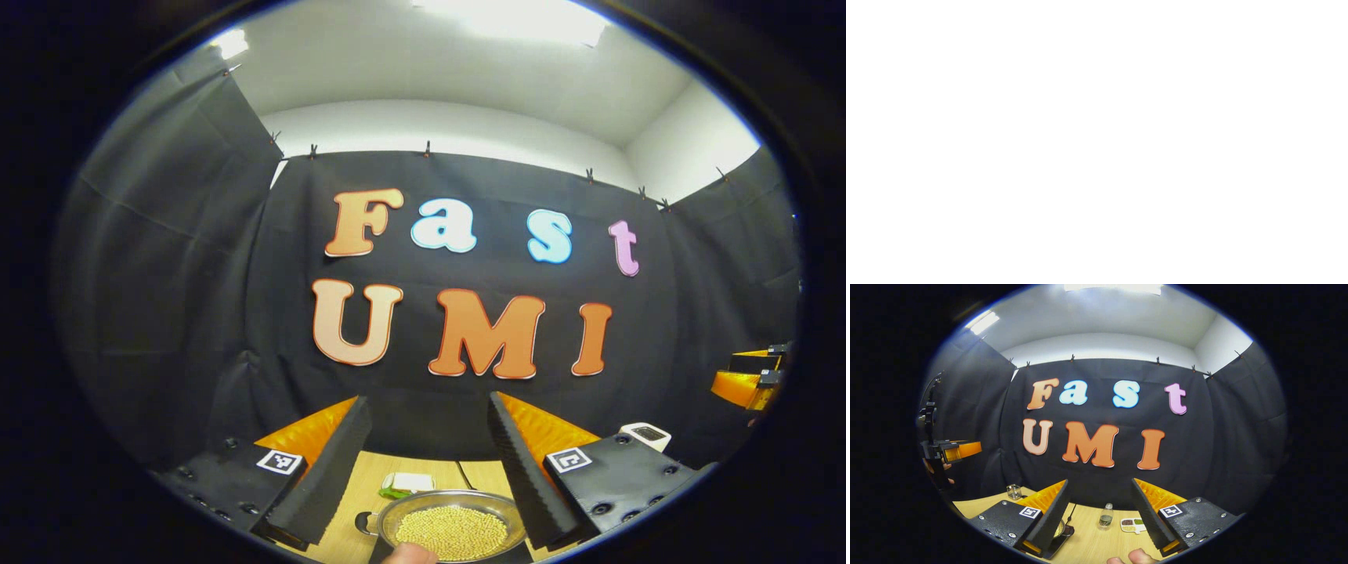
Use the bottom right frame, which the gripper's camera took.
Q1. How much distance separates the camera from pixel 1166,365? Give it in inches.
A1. It's roughly 26.5 in from the lens.

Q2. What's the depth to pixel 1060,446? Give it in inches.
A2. I'd say 30.7 in.

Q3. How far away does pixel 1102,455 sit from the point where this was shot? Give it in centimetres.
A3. The camera is 71.5 cm from pixel 1102,455.

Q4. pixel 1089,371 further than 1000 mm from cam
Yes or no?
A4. No.

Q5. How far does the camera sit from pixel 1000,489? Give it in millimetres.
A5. I'd say 803 mm.

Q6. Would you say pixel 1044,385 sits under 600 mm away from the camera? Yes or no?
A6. No.

